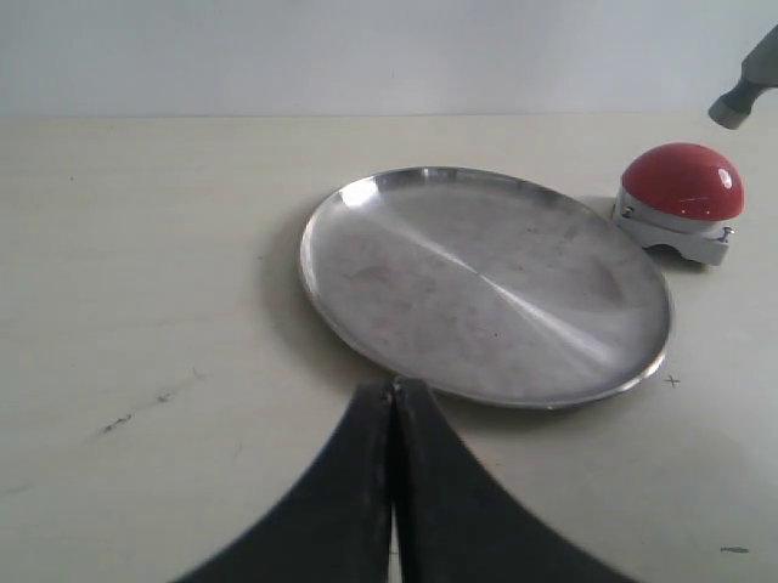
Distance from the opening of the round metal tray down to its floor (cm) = 1.4
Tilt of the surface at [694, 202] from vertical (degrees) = 29
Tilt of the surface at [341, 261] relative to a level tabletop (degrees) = 6
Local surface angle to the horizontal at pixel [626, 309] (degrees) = 14
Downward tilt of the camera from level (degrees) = 40
